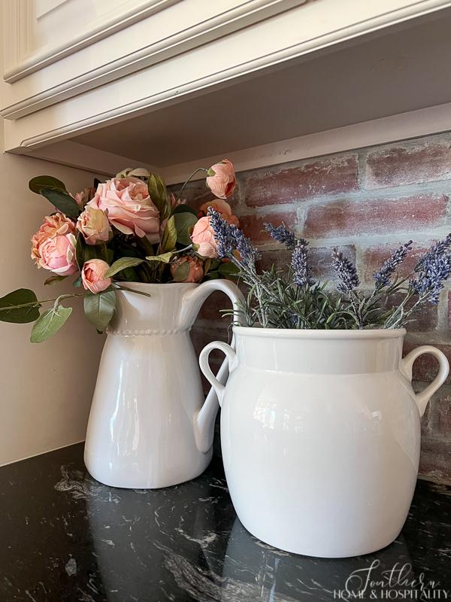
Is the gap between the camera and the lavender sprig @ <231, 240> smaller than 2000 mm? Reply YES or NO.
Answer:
YES
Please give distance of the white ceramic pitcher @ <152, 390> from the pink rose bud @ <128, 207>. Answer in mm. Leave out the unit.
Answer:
229
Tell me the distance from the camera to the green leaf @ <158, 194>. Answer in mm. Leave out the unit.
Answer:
900
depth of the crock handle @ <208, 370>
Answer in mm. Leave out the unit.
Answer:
846
